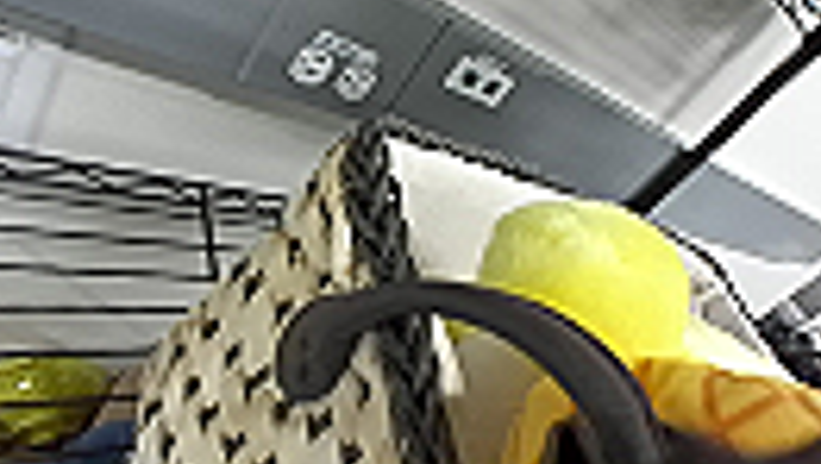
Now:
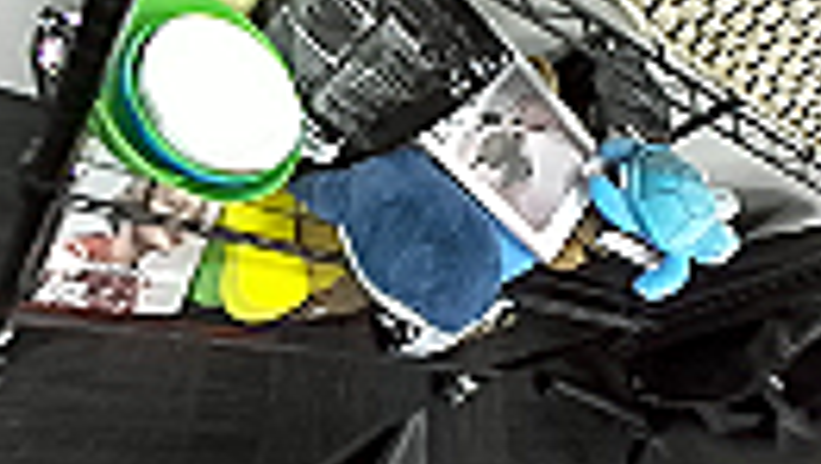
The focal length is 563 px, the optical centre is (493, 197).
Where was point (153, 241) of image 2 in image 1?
out of view
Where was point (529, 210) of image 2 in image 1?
out of view
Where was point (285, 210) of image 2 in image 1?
out of view
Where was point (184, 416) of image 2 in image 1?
out of view
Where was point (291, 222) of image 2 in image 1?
out of view
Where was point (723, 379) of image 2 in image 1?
out of view
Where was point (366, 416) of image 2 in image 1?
out of view
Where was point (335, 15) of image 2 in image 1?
out of view
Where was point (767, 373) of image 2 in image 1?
out of view
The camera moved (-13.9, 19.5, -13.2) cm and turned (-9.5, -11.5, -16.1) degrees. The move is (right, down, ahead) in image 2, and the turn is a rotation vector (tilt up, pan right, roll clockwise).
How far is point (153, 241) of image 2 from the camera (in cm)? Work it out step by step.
In image 1: out of view, so can't triangulate
Depth by eye ≈ 77.7 cm
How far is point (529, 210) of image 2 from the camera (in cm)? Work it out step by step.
In image 1: out of view, so can't triangulate
Depth by eye ≈ 70.4 cm
